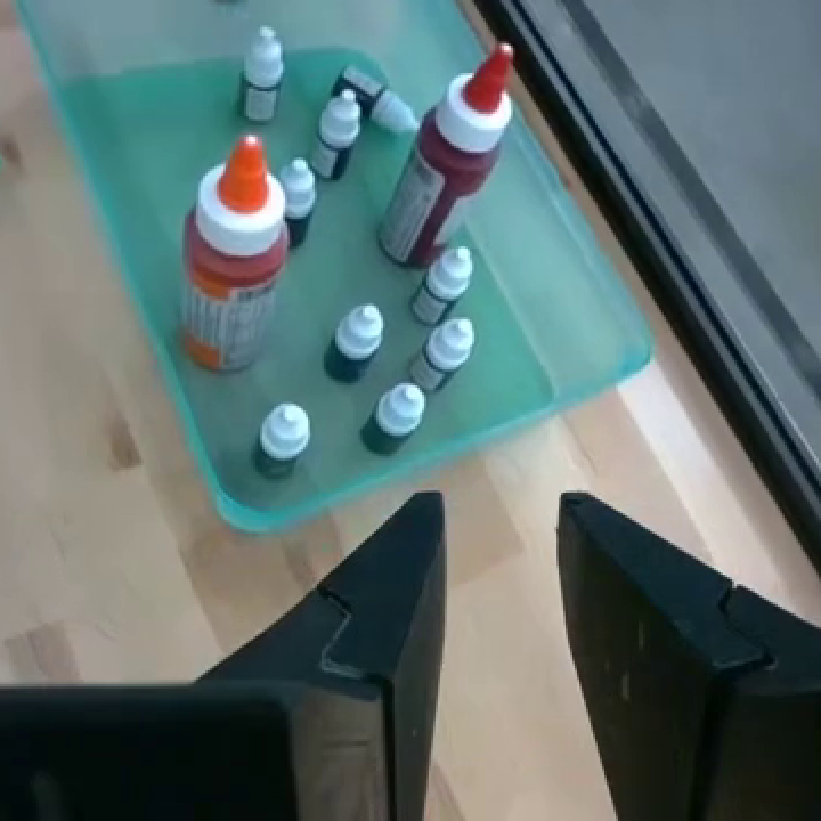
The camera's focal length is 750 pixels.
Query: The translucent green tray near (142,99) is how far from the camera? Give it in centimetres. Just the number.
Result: 35.1
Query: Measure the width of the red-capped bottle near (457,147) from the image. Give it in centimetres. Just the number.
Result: 3.2
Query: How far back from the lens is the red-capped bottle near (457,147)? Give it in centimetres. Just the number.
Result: 29.2
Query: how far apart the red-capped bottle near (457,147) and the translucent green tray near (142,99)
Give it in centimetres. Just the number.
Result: 16.6
